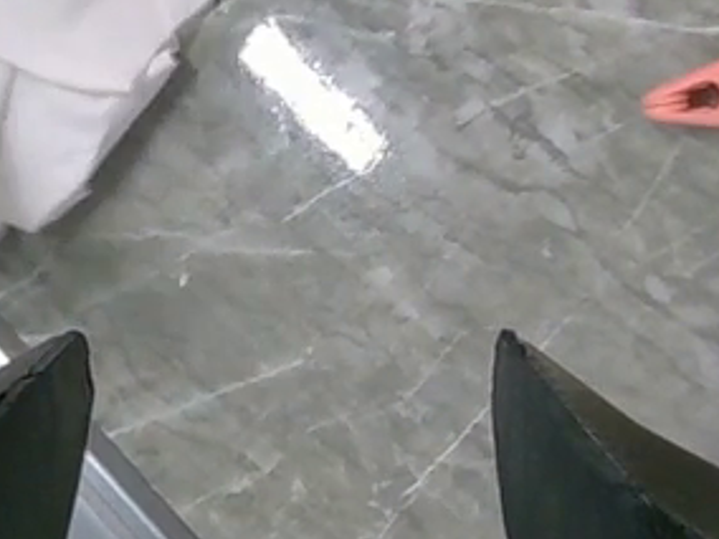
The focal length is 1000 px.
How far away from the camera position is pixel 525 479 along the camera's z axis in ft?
0.41

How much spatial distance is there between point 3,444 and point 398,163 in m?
0.24

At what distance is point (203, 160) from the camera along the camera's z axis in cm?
36.0

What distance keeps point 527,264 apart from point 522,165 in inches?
1.27

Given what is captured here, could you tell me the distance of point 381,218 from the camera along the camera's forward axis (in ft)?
1.12

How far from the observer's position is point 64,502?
13.5 cm

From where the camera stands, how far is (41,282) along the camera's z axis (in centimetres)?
39.3

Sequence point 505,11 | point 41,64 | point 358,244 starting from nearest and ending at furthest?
point 505,11, point 358,244, point 41,64

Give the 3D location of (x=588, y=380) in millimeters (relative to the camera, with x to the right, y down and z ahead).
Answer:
(74, 36, 329)

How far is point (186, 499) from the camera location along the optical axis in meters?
0.39

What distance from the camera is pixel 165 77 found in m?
0.36

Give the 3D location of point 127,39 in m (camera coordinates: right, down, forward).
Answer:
(-0.086, -0.085, 0.362)

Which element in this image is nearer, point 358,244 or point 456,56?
point 456,56

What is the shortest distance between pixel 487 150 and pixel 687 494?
0.24 metres

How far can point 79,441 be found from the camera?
0.14 m

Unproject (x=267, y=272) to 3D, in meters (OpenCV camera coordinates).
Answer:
(-0.034, 0.001, 0.360)

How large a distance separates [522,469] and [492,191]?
0.21m

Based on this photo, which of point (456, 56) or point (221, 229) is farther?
point (221, 229)

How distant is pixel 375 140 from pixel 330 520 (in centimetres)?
14.0

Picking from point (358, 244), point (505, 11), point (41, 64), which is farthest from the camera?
point (41, 64)

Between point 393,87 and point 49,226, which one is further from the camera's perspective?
point 49,226

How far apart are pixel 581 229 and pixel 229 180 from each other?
12.5 centimetres

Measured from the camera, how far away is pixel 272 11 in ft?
1.12
